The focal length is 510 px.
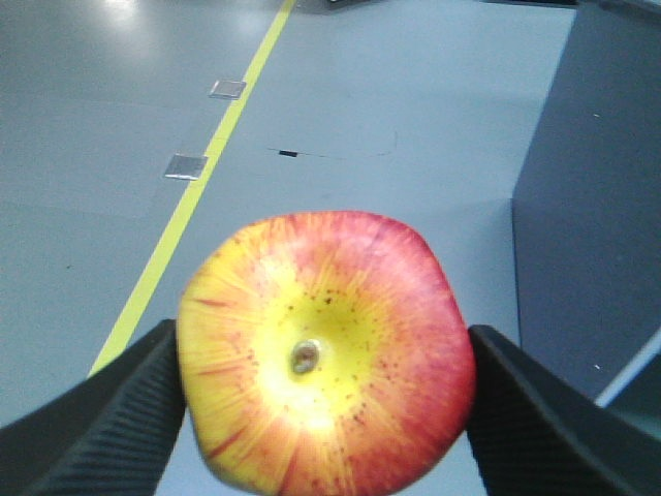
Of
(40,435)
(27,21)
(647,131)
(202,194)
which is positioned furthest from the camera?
(27,21)

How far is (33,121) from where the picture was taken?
1.866 meters

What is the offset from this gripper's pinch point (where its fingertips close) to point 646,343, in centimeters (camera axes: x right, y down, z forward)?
(42.0, 11.6, 56.1)

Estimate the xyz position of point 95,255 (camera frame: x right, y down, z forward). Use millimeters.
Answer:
(-656, 64, 1448)

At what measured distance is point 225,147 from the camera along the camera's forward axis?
5.734ft

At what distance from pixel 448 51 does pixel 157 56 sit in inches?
47.54

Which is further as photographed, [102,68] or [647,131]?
[102,68]

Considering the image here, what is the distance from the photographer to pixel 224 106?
189.7 centimetres

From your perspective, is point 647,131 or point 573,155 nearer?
point 647,131

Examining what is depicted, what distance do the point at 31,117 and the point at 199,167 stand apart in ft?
2.383

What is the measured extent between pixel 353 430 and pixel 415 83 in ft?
6.539

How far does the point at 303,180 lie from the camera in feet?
5.345

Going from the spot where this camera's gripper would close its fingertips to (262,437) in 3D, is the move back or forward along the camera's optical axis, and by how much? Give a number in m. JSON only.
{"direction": "back", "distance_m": 0.023}

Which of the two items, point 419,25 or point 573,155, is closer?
point 573,155

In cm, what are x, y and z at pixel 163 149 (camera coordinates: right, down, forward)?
(-56.2, -28.6, 174.7)

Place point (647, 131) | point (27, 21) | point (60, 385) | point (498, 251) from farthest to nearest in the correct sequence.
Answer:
point (27, 21) → point (498, 251) → point (60, 385) → point (647, 131)

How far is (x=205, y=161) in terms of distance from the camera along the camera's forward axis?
67.01 inches

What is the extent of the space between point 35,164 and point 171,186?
490mm

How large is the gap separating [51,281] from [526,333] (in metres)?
1.235

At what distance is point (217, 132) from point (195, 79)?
0.367 meters

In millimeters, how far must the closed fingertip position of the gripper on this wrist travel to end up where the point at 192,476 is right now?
1095

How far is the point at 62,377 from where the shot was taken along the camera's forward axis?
47.66 inches

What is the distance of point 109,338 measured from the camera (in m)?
1.278

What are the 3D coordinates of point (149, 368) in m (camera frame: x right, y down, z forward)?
(-0.035, 0.026, 0.100)

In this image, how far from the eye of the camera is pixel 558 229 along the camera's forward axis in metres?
1.073

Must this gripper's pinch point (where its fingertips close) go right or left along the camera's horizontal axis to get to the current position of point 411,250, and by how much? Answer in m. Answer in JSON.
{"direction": "right", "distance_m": 0.018}

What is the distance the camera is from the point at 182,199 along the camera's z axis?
5.207 ft
